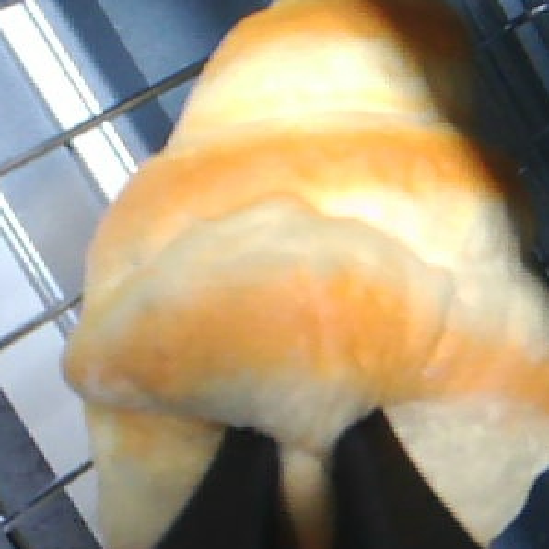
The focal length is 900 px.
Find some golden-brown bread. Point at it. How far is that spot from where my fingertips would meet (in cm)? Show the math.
Where the fingertips would meet: pixel (321, 476), depth ≈ 11.7 cm
Golden-brown bread: pixel (306, 268), depth ≈ 10.6 cm
Ahead = object depth − fingertip depth = 10.6 − 11.7 = -1.1 cm
Right of the fingertips ≈ -0.2 cm
Down from the fingertips ≈ -2.8 cm
Total distance = √(ahead² + right² + down²) = √((-1.1)² + (-0.2)² + (-2.8)²) = 3.0 cm
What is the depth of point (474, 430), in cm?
12.2
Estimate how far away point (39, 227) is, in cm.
18.1
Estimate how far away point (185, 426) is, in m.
0.110
